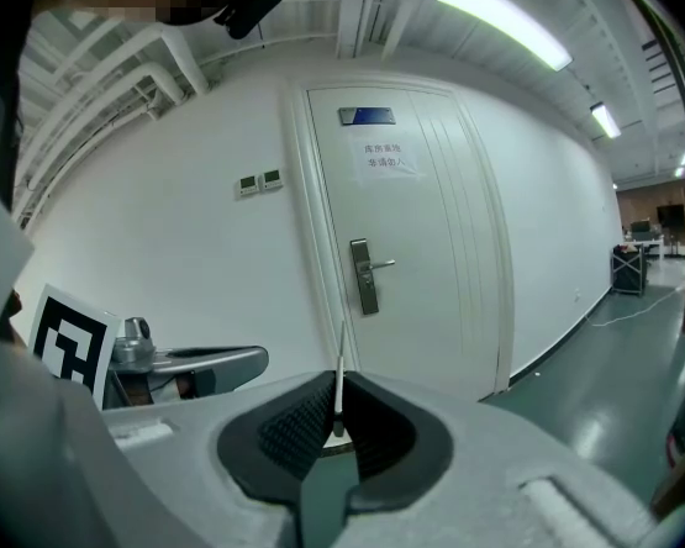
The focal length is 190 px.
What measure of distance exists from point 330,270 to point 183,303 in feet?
2.296

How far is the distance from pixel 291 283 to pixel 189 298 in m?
0.493

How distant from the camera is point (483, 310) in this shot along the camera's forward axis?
2.791 ft

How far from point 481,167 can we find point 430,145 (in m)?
0.334

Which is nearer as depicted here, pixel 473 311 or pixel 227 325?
pixel 227 325

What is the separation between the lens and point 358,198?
0.773m

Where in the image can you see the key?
(338, 388)

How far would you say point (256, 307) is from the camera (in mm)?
742

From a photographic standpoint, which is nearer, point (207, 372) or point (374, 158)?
point (207, 372)

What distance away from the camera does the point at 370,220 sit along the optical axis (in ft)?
2.562

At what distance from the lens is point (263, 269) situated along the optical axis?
74.1cm

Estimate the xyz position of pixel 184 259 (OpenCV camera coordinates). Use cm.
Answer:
(-71.4, -6.8, 69.7)

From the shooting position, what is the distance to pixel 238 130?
0.699m

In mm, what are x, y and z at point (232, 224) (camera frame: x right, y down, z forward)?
(-468, -215, 719)

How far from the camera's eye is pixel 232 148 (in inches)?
27.62

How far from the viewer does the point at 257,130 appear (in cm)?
71.0

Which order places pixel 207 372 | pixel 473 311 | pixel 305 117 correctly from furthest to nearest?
pixel 473 311
pixel 305 117
pixel 207 372

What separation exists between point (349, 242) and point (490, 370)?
3.714 ft
